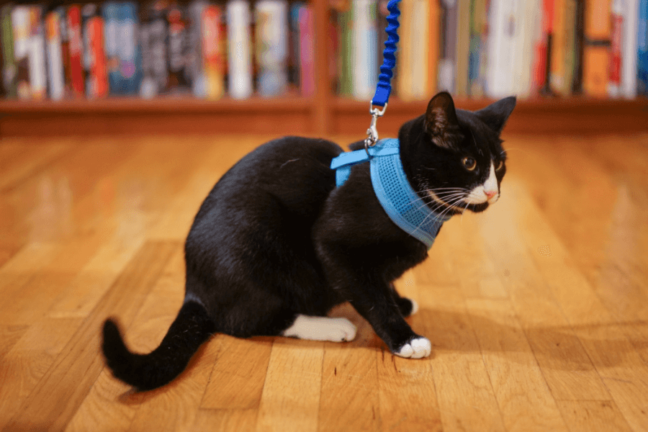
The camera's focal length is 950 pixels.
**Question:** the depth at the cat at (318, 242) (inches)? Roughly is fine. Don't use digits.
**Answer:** thirty-five inches

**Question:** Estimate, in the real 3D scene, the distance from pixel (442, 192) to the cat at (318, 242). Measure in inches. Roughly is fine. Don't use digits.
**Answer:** five inches

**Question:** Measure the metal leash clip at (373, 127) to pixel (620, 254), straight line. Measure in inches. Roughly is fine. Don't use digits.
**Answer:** seventeen inches

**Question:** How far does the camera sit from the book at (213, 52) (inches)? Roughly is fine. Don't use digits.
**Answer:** sixty-eight inches

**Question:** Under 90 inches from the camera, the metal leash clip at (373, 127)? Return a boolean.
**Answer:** true

